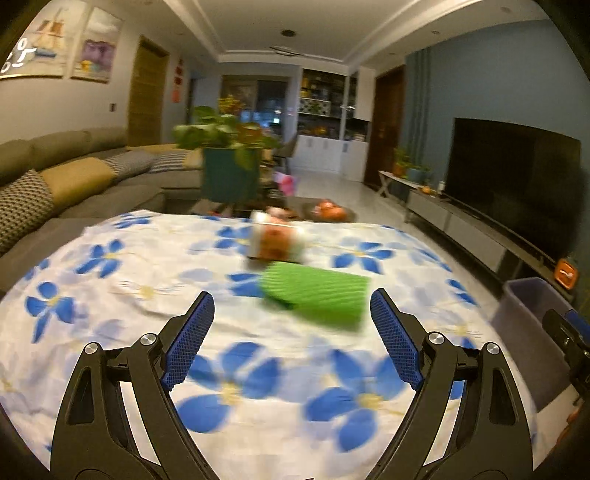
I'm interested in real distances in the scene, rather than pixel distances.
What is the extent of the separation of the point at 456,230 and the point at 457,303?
173.4 cm

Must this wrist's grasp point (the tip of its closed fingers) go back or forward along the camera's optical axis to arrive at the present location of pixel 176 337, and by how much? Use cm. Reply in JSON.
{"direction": "back", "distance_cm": 6.0}

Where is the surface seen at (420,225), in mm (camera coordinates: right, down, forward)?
(1434, -112, 2252)

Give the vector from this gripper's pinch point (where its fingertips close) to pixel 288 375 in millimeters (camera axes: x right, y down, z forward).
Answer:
(-4, 89, 40)

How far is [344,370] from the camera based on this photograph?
7.00 inches

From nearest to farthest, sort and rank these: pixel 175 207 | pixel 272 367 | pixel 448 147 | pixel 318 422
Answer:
pixel 318 422 < pixel 272 367 < pixel 175 207 < pixel 448 147

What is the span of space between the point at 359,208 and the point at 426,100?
1.816 m

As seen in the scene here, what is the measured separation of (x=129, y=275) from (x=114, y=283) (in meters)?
0.027

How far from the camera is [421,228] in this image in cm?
218.5

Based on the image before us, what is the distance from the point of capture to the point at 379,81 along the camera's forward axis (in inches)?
136.31

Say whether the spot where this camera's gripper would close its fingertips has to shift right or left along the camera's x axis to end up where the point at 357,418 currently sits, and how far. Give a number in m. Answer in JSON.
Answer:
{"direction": "right", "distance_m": 0.053}

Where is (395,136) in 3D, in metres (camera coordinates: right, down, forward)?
(1.697, -1.645, 3.198)

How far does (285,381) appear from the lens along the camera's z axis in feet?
0.544

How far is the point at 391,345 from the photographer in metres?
0.083

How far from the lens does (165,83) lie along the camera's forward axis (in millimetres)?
2549

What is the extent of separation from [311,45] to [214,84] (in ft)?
7.476

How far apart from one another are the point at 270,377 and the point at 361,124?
16.376ft

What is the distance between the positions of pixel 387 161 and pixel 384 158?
0.335ft

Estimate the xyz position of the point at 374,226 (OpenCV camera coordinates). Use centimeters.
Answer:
(18.0, -2.1, 47.3)

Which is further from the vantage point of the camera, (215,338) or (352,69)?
(352,69)

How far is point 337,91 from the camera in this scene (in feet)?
13.839

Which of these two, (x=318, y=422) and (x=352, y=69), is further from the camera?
(x=352, y=69)

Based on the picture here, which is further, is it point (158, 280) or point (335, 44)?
point (335, 44)

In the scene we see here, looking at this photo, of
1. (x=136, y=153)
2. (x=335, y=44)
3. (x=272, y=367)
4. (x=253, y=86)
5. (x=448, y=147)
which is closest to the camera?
(x=272, y=367)

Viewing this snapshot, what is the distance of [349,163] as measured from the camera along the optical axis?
14.641 feet

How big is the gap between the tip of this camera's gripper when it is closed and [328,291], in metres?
0.113

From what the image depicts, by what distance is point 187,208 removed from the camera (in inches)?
58.65
